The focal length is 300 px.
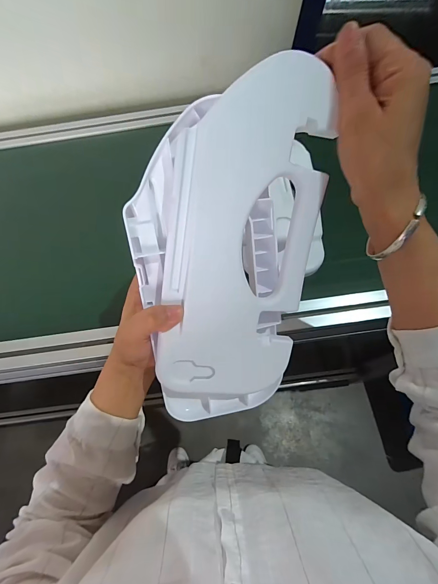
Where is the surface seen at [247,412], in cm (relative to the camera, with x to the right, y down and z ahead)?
(13.7, 58.2, 138.7)

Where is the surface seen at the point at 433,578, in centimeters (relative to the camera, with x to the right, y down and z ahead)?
(14.0, 18.8, 18.6)

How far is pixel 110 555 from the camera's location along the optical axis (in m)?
0.222

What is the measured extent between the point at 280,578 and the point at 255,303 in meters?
0.197

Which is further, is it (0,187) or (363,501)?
(0,187)

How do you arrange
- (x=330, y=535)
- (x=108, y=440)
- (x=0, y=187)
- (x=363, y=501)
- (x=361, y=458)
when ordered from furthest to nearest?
(x=361, y=458) → (x=0, y=187) → (x=108, y=440) → (x=363, y=501) → (x=330, y=535)

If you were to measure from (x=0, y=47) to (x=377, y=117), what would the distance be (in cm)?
83.4

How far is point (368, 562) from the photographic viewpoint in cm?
19.9

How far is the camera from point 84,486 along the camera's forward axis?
11.39 inches

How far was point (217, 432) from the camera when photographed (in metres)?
1.412

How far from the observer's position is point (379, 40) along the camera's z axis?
0.202 m

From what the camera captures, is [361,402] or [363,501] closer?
[363,501]

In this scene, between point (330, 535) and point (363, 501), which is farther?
point (363, 501)

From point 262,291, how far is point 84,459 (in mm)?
244

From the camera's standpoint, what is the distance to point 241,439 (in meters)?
1.380

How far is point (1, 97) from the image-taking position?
2.278ft

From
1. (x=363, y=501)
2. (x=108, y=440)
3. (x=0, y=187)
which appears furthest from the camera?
(x=0, y=187)

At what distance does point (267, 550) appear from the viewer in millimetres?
213

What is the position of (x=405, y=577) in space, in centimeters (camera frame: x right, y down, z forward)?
(12.5, 19.1, 18.9)

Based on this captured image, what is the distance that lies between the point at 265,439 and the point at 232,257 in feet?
4.382

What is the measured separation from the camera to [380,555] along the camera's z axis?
8.01 inches

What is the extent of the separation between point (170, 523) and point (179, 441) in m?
1.274

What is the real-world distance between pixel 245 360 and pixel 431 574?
0.187 metres
